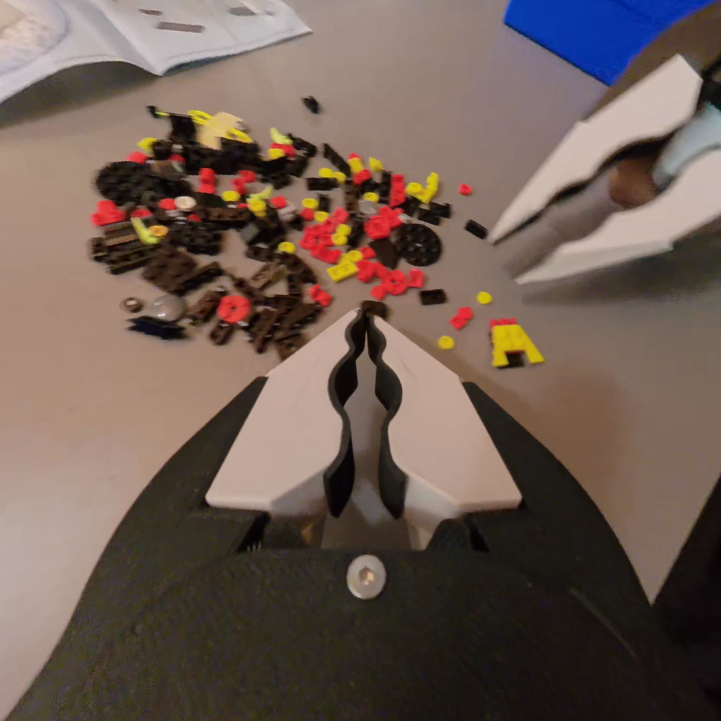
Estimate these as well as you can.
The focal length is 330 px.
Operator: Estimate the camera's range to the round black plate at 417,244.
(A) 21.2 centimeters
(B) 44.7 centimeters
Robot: (A) 21.2 centimeters
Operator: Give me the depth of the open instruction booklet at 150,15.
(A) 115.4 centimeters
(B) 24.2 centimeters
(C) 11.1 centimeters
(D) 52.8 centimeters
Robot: (B) 24.2 centimeters
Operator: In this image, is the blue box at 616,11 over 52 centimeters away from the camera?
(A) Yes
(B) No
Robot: (B) No
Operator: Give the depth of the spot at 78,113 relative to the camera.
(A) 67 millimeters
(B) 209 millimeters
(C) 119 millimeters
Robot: (B) 209 millimeters
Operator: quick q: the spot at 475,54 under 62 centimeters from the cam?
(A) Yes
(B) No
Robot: (A) Yes
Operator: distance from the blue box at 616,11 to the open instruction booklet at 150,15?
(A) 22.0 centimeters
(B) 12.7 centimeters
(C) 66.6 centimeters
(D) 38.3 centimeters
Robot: (D) 38.3 centimeters
